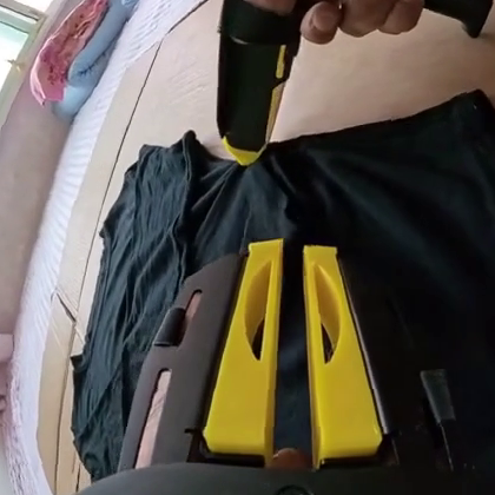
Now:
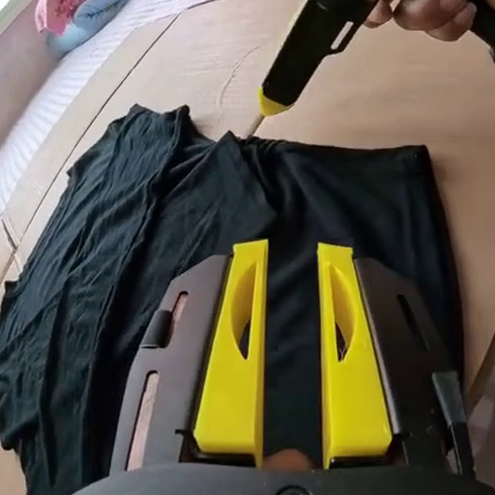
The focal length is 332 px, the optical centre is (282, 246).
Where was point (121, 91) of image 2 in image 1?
[130, 135]
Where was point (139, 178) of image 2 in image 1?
[165, 224]
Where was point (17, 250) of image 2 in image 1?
[76, 322]
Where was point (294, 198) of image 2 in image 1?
[335, 202]
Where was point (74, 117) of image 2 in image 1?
[95, 175]
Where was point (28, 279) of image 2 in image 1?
[92, 351]
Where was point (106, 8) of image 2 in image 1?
[96, 61]
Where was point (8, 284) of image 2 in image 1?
[75, 359]
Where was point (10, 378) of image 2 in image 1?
[97, 455]
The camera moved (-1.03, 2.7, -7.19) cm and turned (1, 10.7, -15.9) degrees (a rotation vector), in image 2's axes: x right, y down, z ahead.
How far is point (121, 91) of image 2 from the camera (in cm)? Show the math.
Same point in image 1: (130, 135)
Lens distortion: too large to triangulate
Depth ≈ 83.1 cm
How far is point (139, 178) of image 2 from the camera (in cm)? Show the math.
Same point in image 1: (165, 224)
Lens distortion: too large to triangulate
Depth ≈ 53.6 cm
